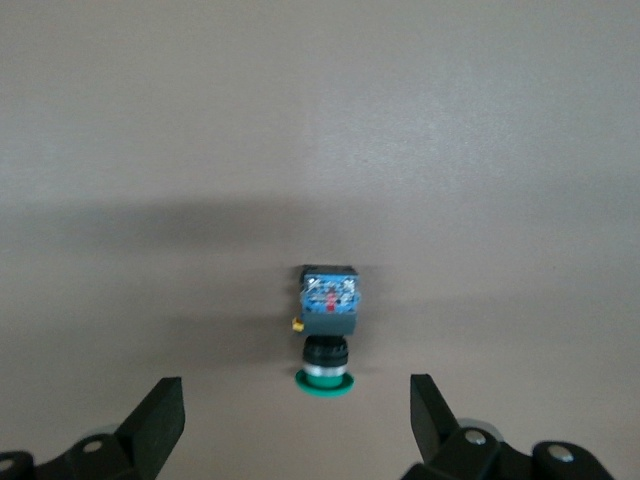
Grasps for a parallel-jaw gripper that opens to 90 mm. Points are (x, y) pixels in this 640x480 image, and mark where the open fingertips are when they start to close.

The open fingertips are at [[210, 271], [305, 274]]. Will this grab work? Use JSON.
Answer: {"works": false, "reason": "finger_hits_object"}

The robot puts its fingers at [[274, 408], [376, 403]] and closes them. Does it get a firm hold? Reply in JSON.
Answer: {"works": false, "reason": "misses"}

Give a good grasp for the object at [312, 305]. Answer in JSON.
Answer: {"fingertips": [[277, 323], [369, 324]]}

